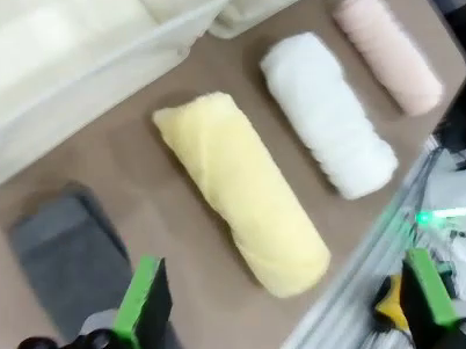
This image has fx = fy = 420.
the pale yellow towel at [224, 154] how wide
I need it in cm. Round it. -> 7 cm.
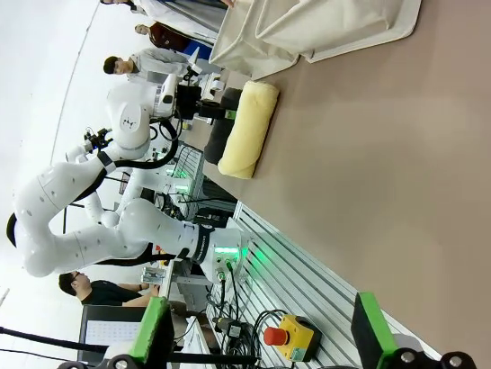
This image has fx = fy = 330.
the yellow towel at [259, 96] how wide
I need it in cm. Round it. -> 7 cm.
